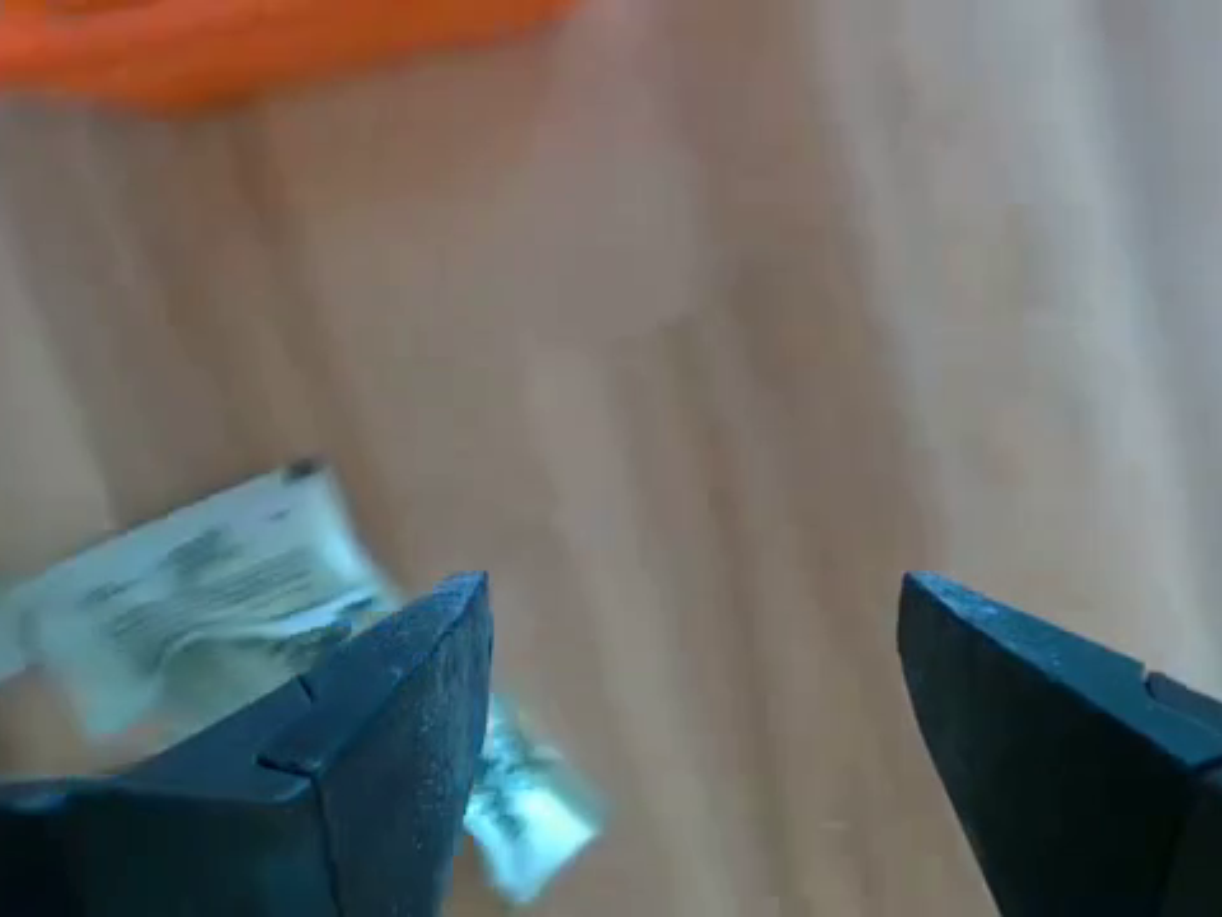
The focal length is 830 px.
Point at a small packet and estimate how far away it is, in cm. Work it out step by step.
Pixel: (533, 824)
Endpoints: (474, 836), (559, 755)
Size in the image = √((559 − 474)² + (836 − 755)²) = 117 px
Physical size ≈ 2.4 cm
Distance from the camera = focal length × physical size ÷ size in the image = 830 × 2.4 ÷ 117 = 17.0 cm
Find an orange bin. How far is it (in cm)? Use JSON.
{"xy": [166, 54], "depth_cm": 11.0}
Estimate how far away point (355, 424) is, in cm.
17.0
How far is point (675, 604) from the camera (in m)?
0.18
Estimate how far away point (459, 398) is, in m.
0.17
